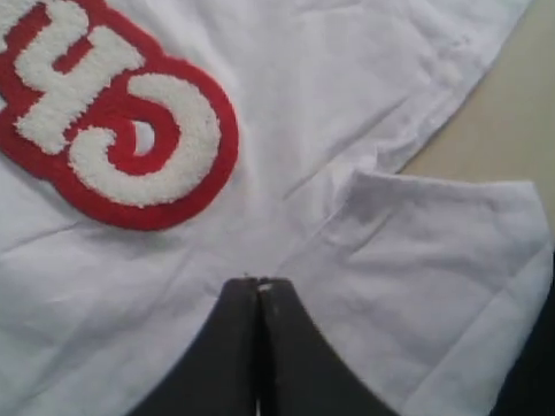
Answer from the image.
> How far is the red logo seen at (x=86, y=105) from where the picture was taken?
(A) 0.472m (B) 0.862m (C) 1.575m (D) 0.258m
D
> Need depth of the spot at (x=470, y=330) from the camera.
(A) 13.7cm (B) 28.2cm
B
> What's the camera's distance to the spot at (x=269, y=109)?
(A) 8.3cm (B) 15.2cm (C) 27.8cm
C
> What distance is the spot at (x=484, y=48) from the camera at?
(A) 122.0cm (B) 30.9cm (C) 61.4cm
B
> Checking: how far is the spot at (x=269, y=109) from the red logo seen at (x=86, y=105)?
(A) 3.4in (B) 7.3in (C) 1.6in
A
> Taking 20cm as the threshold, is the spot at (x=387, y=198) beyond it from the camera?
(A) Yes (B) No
A
